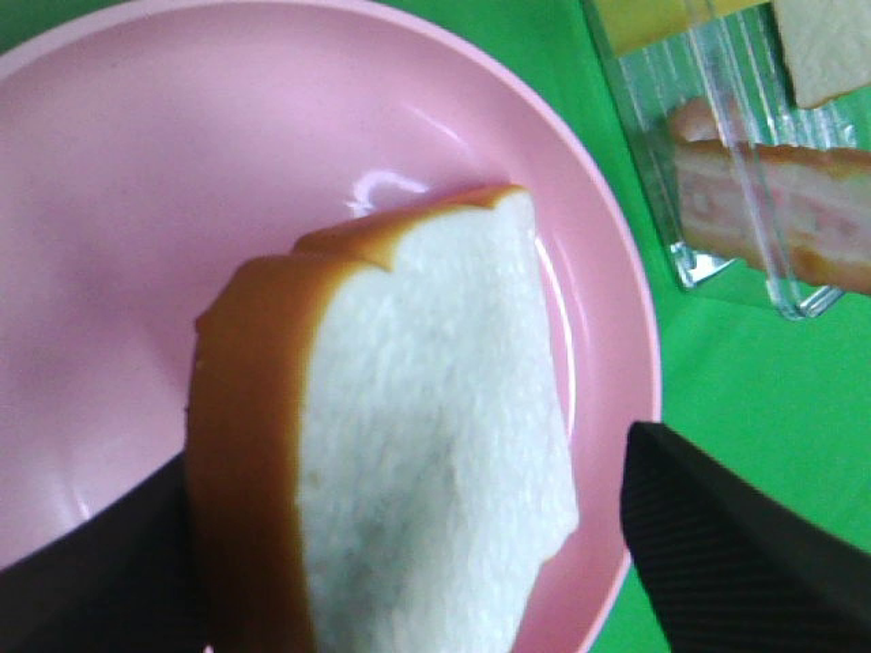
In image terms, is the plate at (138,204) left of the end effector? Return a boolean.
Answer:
true
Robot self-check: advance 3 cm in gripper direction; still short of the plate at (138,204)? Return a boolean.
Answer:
true
